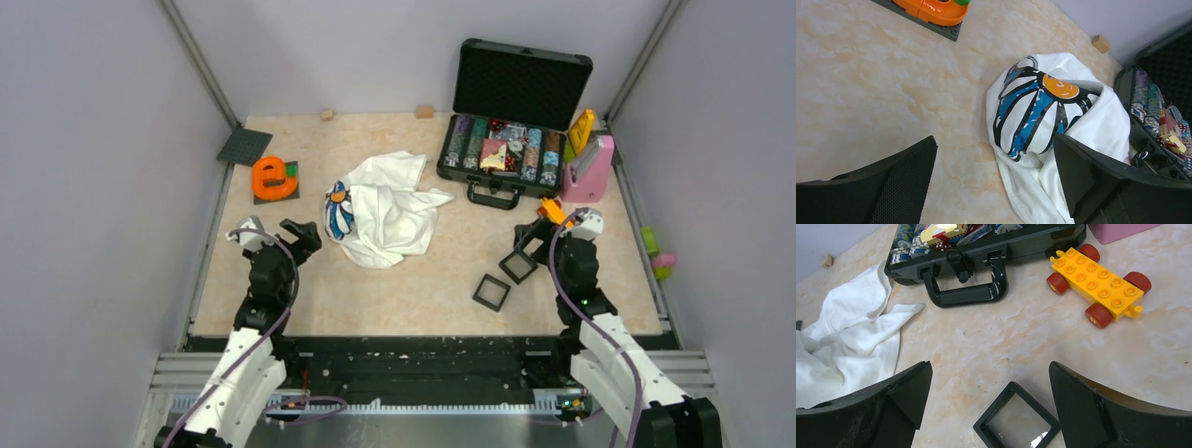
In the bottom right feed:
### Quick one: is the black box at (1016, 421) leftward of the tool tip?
No

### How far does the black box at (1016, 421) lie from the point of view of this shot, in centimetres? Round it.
Roughly 23cm

